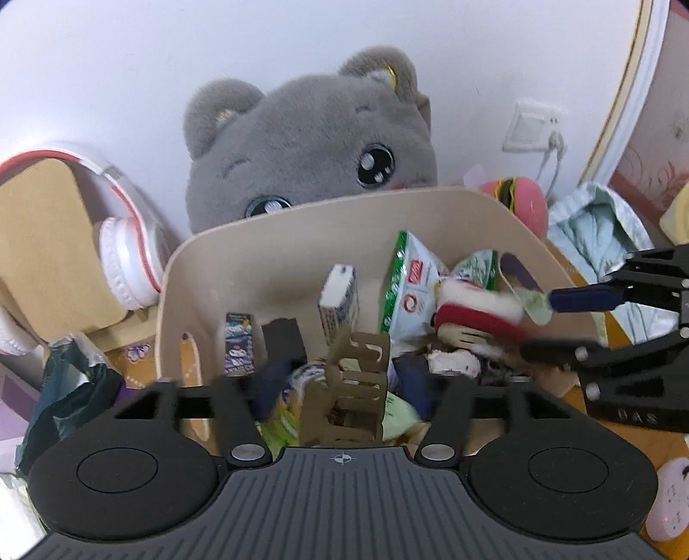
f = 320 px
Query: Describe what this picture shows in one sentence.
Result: A black robotic gripper is positioned over a bin of assorted small items and packets, with a plush animal behind the bin and headphones to its left.
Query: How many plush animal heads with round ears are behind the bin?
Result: There is one plush animal head behind the bin.
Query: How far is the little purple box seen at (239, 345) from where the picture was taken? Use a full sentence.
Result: The range from the camera to the little purple box seen at (239, 345) is 0.254 m.
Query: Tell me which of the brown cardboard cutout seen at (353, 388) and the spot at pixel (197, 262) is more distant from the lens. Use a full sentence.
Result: Comparing the brown cardboard cutout seen at (353, 388) with the spot at pixel (197, 262), the object at greater depth is the spot at pixel (197, 262).
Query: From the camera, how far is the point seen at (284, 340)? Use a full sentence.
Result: From the viewpoint of this photo, the point seen at (284, 340) is 0.263 m away.
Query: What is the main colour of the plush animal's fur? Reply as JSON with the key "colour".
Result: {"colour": "grey"}
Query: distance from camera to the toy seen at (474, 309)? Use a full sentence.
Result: From the lens, the toy seen at (474, 309) is about 0.229 m away.
